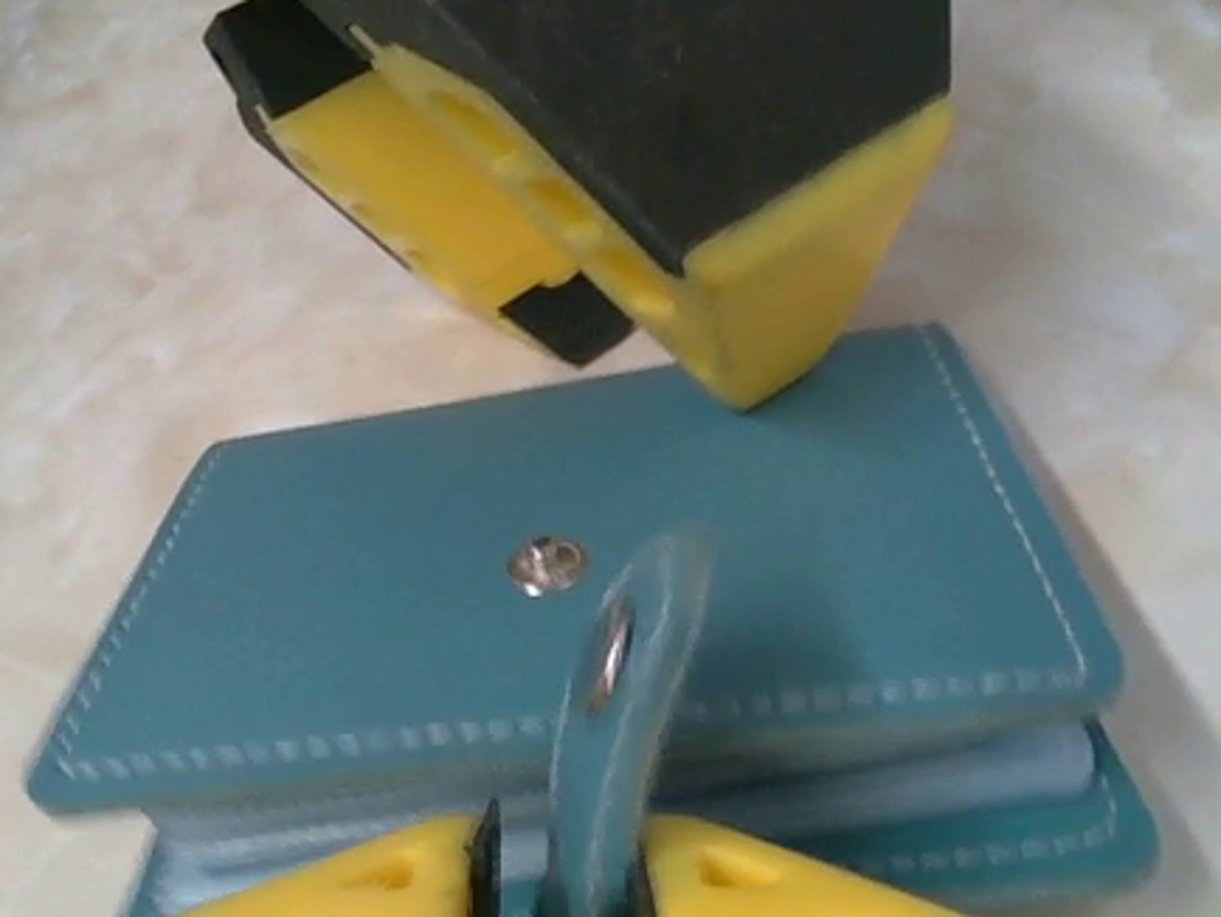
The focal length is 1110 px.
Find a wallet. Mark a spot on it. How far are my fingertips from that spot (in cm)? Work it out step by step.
Where the fingertips would meet: at (565, 871), depth ≈ 9.3 cm
Wallet: at (367, 603), depth ≈ 12.3 cm
Ahead = object depth − fingertip depth = 12.3 − 9.3 = 3.0 cm
Right of the fingertips ≈ -2.2 cm
Down from the fingertips ≈ -1.9 cm
Straight-line distance = √(ahead² + right² + down²) = √(3.0² + (-2.2)² + (-1.9)²) = 4.2 cm
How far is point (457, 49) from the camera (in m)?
0.092
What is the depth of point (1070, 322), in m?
0.162
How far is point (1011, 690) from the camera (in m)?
0.100
